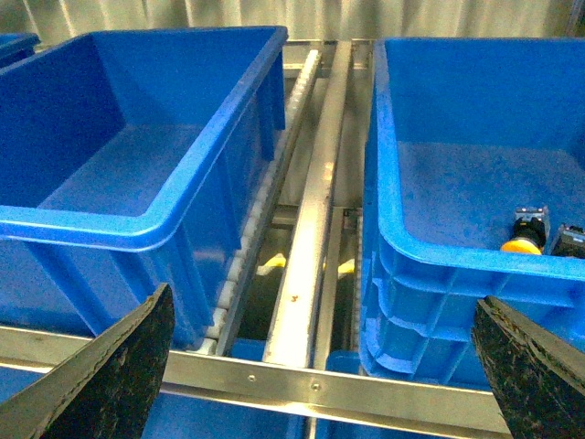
- Estimate how far the yellow button at pixel 523,243 sits to the left or right of the gripper tips.
- right 24.7 cm
- Forward distance along the gripper's axis, fingertips to the yellow button at pixel 523,243?
- 25.9 cm
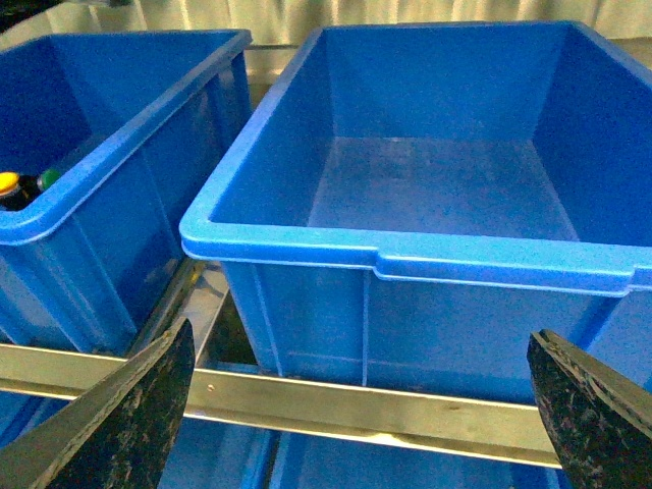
- Estimate how far the box at pixel 408,255 sits to the left or right of the gripper tips.
- right 3.2 cm
- Forward distance along the gripper's axis, fingertips to the box at pixel 408,255?
- 9.6 cm
